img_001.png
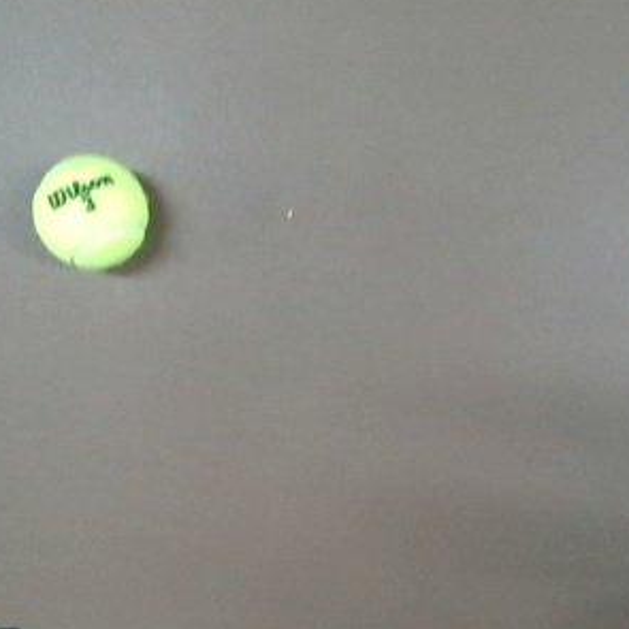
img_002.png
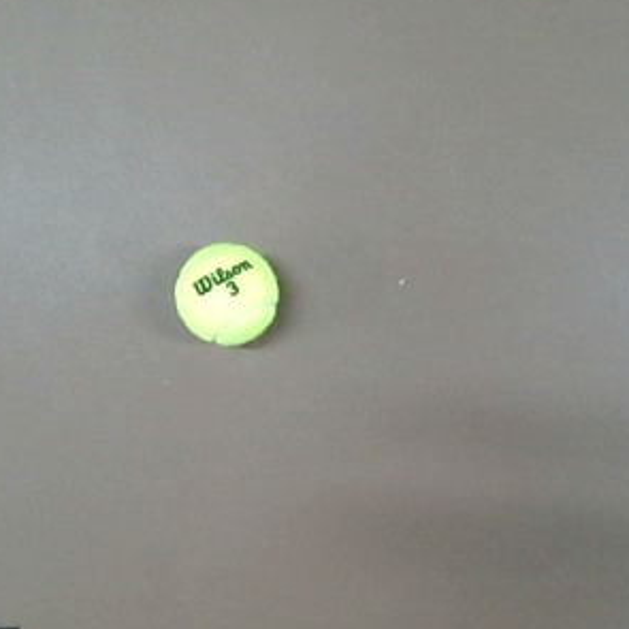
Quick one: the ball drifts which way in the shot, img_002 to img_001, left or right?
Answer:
Left.
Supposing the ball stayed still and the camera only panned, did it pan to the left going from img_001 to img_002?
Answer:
Yes.
